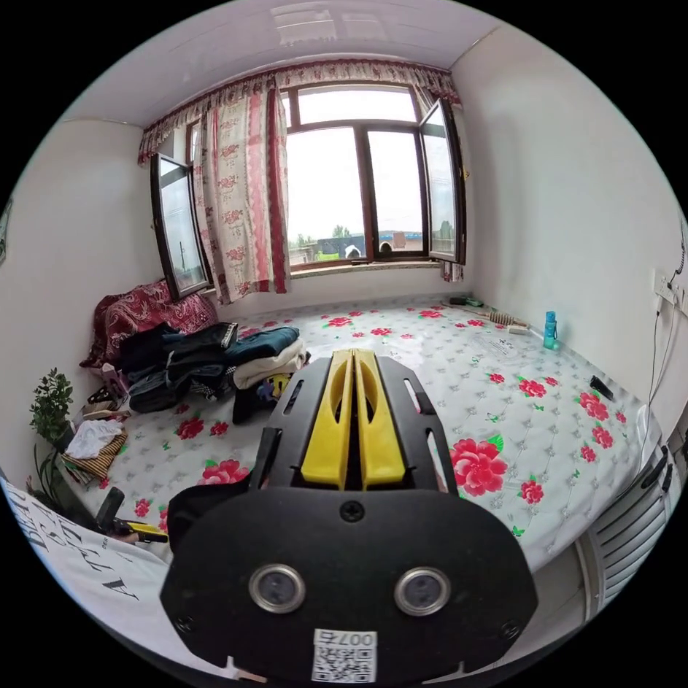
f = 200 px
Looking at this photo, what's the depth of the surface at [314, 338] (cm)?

143.2 cm

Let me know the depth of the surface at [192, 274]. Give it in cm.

175.7 cm

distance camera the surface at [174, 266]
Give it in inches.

57.5 in

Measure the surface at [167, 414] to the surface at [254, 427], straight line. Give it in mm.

576 mm

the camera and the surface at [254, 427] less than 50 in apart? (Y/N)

Y

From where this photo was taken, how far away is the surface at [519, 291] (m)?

1.236 m

